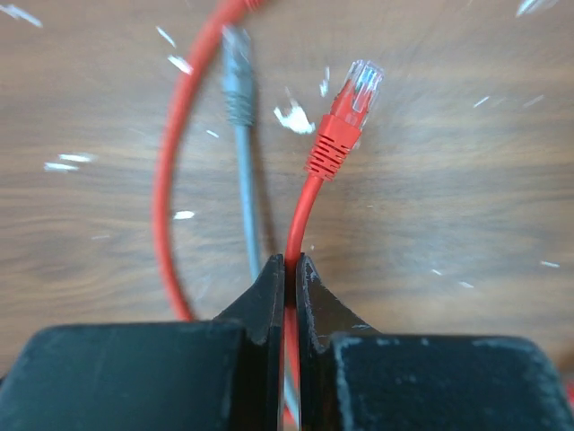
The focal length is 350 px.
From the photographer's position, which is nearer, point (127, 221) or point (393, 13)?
point (393, 13)

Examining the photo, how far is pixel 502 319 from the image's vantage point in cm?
18.3

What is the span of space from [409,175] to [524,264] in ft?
0.243

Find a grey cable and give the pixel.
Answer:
[239, 99]

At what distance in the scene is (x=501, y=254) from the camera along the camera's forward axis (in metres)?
0.177

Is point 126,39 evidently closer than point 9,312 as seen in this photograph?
Yes

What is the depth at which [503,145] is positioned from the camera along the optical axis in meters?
0.167

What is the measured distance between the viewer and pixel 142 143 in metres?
0.188

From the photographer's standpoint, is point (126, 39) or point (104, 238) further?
point (104, 238)

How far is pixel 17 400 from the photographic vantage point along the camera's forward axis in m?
0.030

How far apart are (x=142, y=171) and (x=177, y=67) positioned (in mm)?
58

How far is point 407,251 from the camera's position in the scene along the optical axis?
18.2 cm

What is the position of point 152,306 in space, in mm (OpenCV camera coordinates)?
(-83, 50, 207)

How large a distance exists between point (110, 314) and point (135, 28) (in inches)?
6.33

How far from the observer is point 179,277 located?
0.201m

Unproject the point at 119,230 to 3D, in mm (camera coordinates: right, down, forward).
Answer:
(-99, 5, 200)

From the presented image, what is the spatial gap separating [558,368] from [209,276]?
194 mm

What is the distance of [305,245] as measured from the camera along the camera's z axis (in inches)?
7.41
